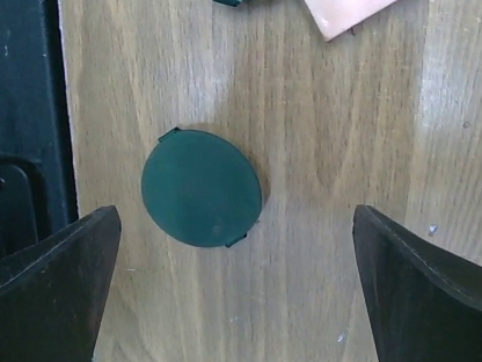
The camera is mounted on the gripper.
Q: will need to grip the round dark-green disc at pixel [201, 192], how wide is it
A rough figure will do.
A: 5 centimetres
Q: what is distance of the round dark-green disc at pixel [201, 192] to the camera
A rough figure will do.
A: 19 centimetres
